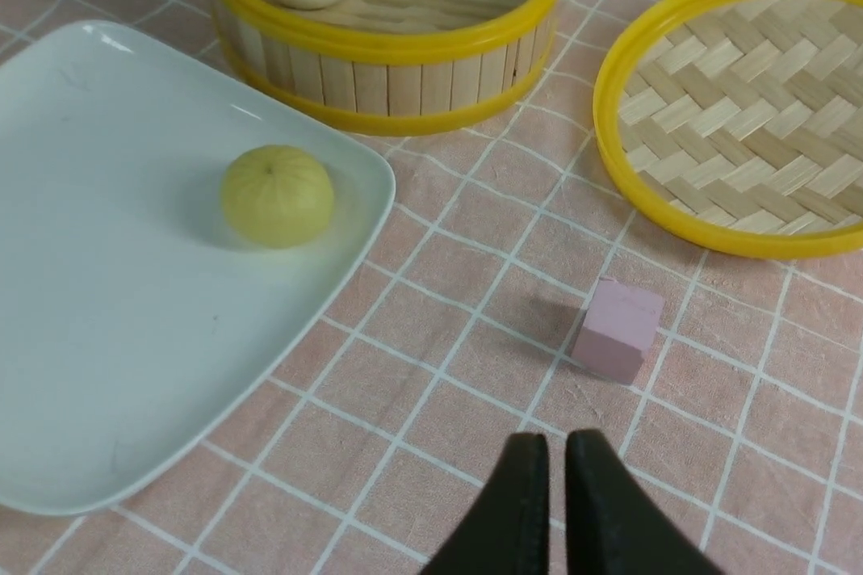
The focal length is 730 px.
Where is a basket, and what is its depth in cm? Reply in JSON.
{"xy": [391, 63], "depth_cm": 41.1}
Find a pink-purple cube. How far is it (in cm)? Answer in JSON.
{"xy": [625, 309], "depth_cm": 36.0}
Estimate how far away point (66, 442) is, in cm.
31.5
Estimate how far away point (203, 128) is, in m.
0.42
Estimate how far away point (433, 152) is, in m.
0.45
